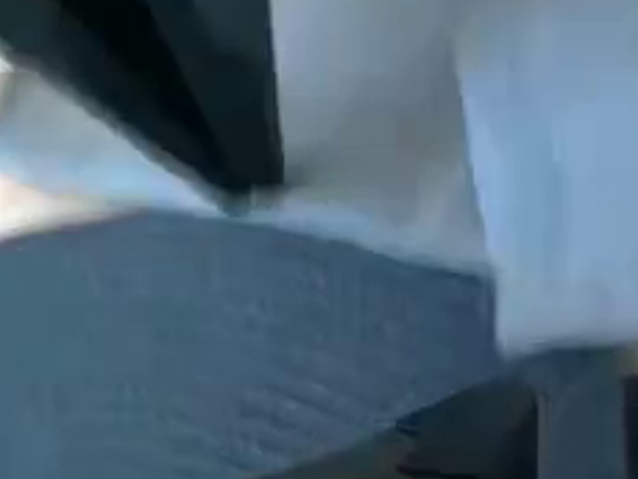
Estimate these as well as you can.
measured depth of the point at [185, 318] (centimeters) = 17.7
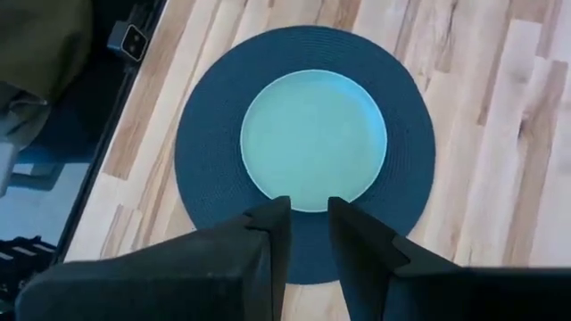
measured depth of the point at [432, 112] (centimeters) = 41.8
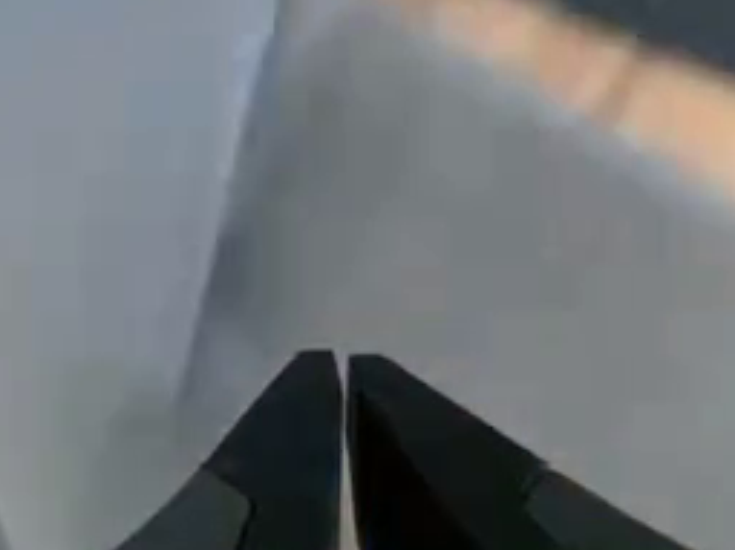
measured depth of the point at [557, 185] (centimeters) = 14.2
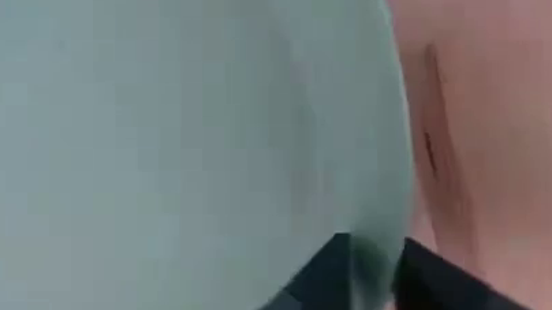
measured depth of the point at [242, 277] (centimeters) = 12.9
